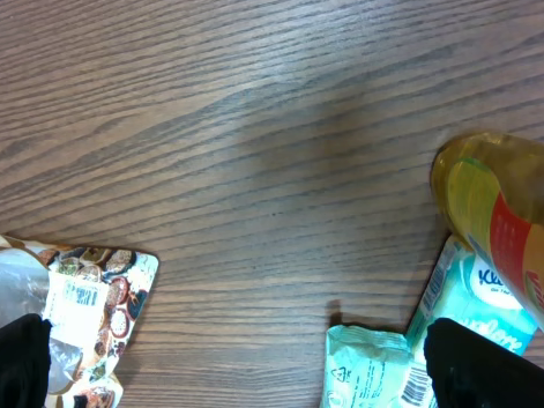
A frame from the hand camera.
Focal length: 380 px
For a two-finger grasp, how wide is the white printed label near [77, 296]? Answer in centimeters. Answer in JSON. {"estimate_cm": 3.9}
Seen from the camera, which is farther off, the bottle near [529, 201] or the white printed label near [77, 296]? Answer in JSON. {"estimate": "white printed label"}
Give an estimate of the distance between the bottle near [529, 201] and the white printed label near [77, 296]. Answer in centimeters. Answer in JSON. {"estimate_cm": 25.0}
